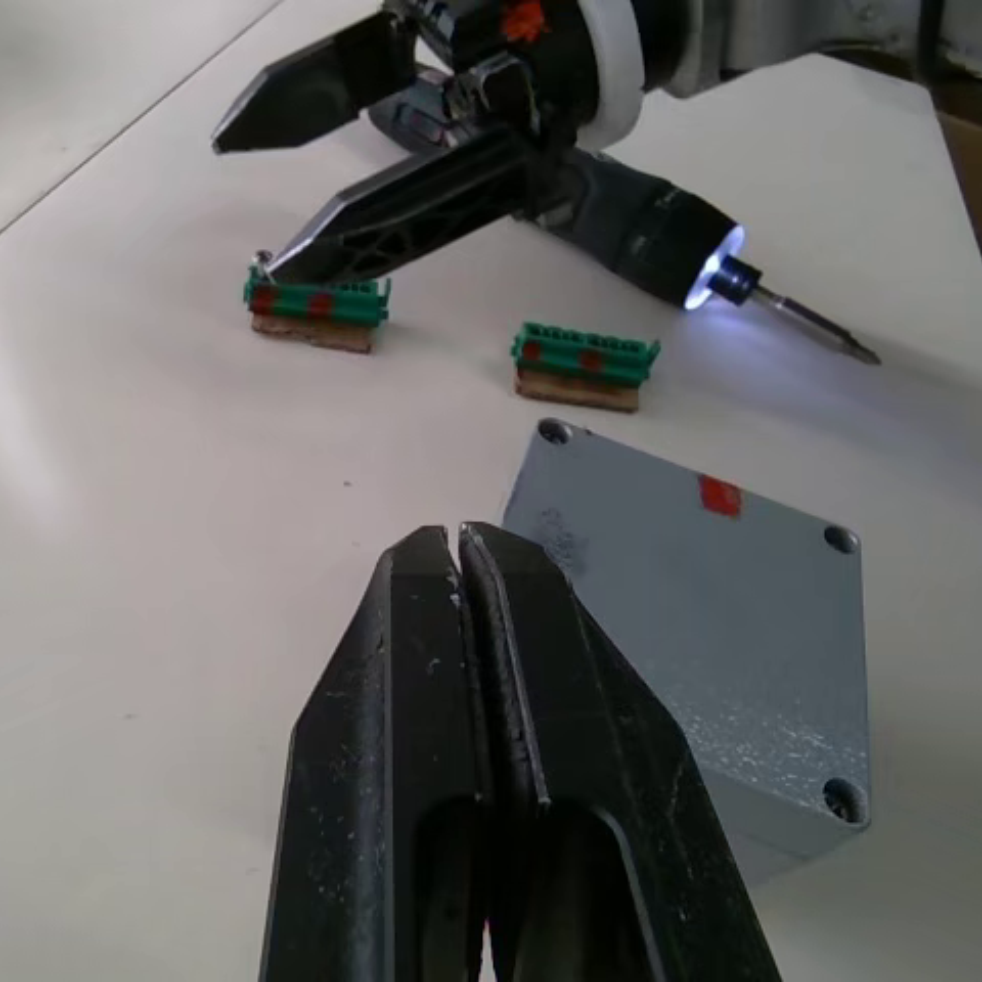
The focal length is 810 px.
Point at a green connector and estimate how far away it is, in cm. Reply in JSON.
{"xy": [547, 348], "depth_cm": 27.2}
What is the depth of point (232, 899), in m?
0.167
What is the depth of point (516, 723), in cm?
6.3
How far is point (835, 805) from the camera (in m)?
0.142
